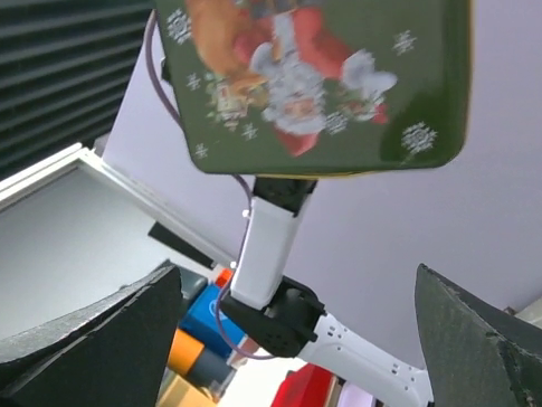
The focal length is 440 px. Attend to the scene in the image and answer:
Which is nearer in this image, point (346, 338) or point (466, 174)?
point (346, 338)

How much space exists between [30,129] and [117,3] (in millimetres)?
1215

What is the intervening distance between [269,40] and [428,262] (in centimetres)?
69.9

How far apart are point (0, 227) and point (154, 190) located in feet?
11.634

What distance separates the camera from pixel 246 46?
241 millimetres

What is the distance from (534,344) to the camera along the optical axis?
7.6 cm

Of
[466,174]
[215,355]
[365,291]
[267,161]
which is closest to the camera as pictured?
[267,161]

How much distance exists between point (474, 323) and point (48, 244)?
4320 mm

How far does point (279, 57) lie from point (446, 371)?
0.177 metres

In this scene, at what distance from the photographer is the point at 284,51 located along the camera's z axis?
0.753 ft

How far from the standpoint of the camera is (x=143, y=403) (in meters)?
0.118

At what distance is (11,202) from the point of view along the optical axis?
3.169 ft

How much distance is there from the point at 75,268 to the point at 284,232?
3.776m

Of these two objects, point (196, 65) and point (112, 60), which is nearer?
point (196, 65)

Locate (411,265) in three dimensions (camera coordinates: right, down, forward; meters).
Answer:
(0.279, 0.123, 0.847)

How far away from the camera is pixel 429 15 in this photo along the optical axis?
0.191 meters

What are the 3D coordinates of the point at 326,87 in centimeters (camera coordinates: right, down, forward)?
(2.9, -5.9, 22.4)

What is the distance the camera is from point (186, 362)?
2904mm

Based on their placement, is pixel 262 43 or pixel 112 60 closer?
pixel 262 43

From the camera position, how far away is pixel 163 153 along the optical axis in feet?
3.119

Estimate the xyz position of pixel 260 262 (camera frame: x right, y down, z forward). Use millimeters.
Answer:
(-11, 72, 537)

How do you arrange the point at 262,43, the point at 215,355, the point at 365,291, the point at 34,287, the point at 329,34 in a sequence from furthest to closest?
the point at 34,287, the point at 215,355, the point at 365,291, the point at 262,43, the point at 329,34

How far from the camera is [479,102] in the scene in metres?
0.664
